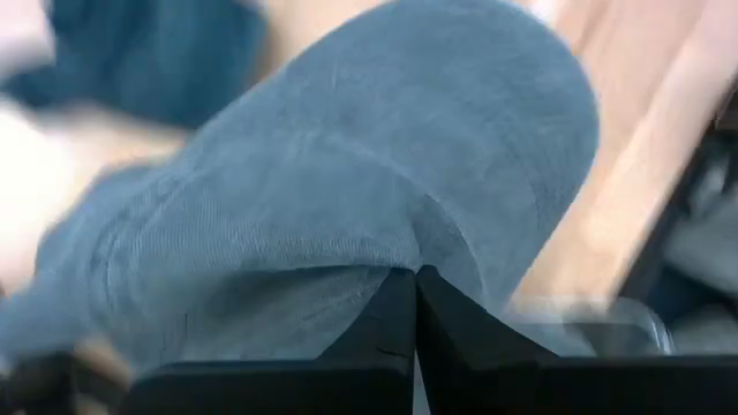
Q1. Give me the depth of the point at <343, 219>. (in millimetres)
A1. 114

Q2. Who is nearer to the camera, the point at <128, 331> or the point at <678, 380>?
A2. point at <678, 380>

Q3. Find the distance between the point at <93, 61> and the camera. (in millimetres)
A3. 278

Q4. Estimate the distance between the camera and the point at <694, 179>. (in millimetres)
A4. 280

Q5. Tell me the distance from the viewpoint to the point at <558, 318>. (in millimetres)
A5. 289

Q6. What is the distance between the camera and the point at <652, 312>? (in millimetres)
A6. 284

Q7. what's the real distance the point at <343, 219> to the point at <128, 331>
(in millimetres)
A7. 82

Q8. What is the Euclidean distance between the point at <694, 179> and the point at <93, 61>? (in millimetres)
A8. 462

